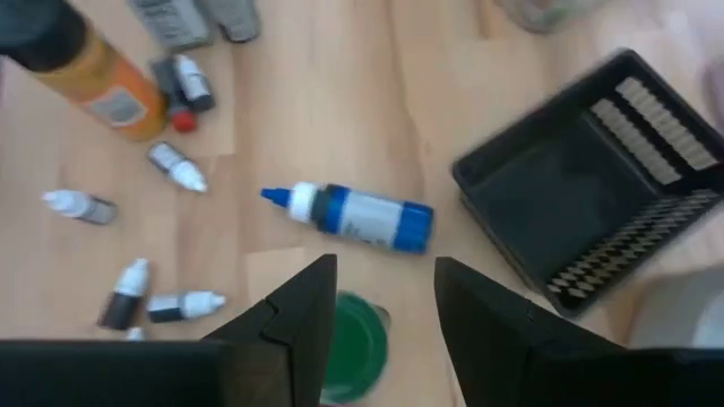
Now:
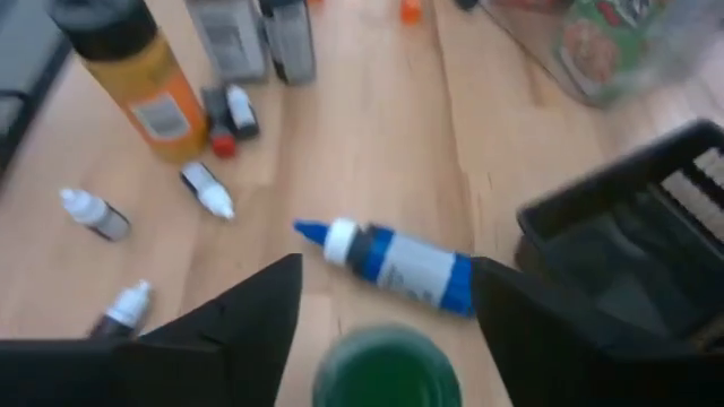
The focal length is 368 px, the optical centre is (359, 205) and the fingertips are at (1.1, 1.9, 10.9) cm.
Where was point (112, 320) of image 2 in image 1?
[122, 296]
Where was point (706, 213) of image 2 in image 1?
[629, 137]
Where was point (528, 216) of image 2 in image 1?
[461, 168]
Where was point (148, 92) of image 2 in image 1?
[98, 90]
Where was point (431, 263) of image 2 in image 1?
[383, 215]
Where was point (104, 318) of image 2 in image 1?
[114, 295]
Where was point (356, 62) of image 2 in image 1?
[302, 8]
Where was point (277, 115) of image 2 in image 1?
[229, 79]
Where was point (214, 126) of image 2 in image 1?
[170, 102]
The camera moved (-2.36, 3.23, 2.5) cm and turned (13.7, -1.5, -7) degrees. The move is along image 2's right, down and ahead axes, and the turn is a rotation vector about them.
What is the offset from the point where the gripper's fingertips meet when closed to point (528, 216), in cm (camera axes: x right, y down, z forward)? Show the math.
Same point in image 1: (461, 168)
Lens distortion: small
Corrected for the turn = (461, 168) rotated by (-13.7, 1.5, 7) degrees = (471, 270)
Disparity in x = 471 - 528 = -57 px
Pixels from centre = 471 - 359 = 112 px
Depth = (focal length * move right - pixels from centre * move ahead) / disparity = (368 * (-2.36) - 112 * 2.5) / (-57) = (-868.48 - 280) / (-57) = -1148.48 / (-57) = 20.1 cm
Right of the camera = (x - centre x) * depth / focal length = (528 - 359) * 20.1 / 368 = 9.2 cm
Down from the camera = (y - centre y) * depth / focal length = (216 - 205) * 20.1 / 368 = 0.6 cm
From the fingertips = (right, down, depth) - fingertips = (9.2, 0.6, 20.1) - (1.1, 1.9, 10.9) = (8.1, -1.3, 9.2) cm
If I closed now, would that point be between the fingertips? no
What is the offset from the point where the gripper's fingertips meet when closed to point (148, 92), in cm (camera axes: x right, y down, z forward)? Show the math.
Same point in image 1: (98, 90)
Lens distortion: small
Corrected for the turn = (98, 90) rotated by (-13.7, 1.5, 7) degrees = (135, 155)
Disparity in y = 155 - 92 = 63 px
Pixels from centre = 155 - 205 = -50 px
Depth = (focal length * move down - pixels from centre * move ahead) / disparity = (368 * 3.23 - (-50) * 2.5) / 63 = (1188.64 - (-125)) / 63 = 1313.64 / 63 = 20.9 cm
Right of the camera: about -12.0 cm
Down from the camera: about -6.6 cm
From the fingertips = (right, down, depth) - fingertips = (-12.0, -6.6, 20.9) - (1.1, 1.9, 10.9) = (-13.1, -8.5, 10.0) cm
If I closed now, would that point be between the fingertips? no
